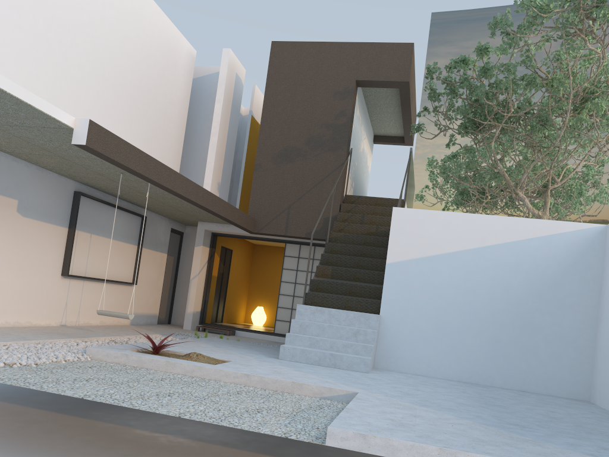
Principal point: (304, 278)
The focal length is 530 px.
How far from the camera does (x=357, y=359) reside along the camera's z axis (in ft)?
21.3

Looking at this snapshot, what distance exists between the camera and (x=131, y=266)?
9.59m

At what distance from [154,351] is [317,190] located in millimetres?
5032

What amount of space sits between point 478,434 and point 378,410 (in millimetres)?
750

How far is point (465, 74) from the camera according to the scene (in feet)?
30.3

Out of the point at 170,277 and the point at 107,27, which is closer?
the point at 107,27

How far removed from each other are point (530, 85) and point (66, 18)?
22.0ft

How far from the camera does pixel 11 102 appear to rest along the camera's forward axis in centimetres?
449

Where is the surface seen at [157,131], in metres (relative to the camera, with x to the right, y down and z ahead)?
(-2.79, -2.77, 9.95)

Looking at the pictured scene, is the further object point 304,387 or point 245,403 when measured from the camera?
point 304,387

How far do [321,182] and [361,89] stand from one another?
2294 mm

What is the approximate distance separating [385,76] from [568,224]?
4.60 m

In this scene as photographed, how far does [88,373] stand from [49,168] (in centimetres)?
382

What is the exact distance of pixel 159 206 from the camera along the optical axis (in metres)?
9.24

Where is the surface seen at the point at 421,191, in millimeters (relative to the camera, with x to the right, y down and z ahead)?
(3552, -2638, 15960)

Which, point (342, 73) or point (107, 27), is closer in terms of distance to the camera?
point (107, 27)

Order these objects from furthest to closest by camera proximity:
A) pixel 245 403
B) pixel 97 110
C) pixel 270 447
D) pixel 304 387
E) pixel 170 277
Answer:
1. pixel 170 277
2. pixel 97 110
3. pixel 270 447
4. pixel 304 387
5. pixel 245 403

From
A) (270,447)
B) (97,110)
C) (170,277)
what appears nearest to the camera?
(270,447)

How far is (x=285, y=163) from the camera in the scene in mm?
9969

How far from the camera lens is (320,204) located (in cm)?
975

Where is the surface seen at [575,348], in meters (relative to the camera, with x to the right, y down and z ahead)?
(3.44, 0.89, 6.66)

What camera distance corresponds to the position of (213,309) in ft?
37.9

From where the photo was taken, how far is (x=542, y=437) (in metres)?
3.82
